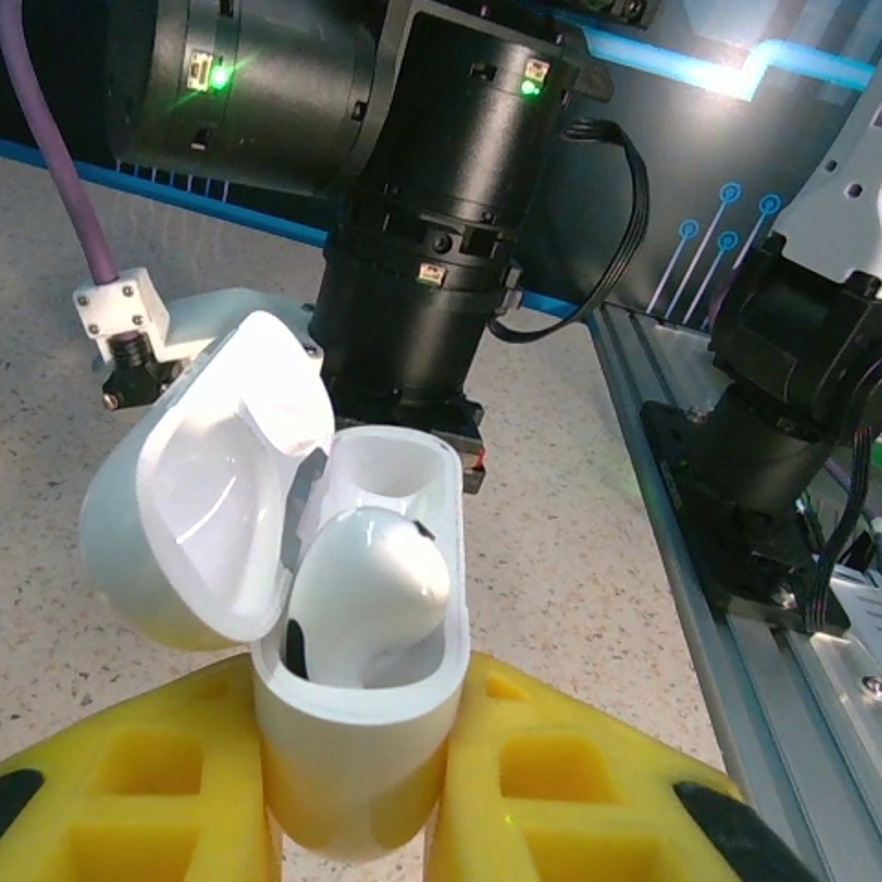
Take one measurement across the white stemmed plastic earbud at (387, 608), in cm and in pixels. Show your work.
True size ≈ 1.4 cm
Edge pixels: (296, 578), (438, 625)
Size in pixels = √((438 - 296)² + (625 - 578)²) = 150 px
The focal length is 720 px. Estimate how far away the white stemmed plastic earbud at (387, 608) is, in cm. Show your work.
Depth = focal length × true size / size in pixels = 720 × 1.4 / 150 = 6.7 cm
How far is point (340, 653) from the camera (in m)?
0.068
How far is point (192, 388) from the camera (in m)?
0.078
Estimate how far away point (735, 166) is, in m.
0.615
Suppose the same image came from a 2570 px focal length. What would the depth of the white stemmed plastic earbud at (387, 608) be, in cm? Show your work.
Depth = focal length × true size / size in pixels = 2570 × 1.4 / 150 = 24.0 cm
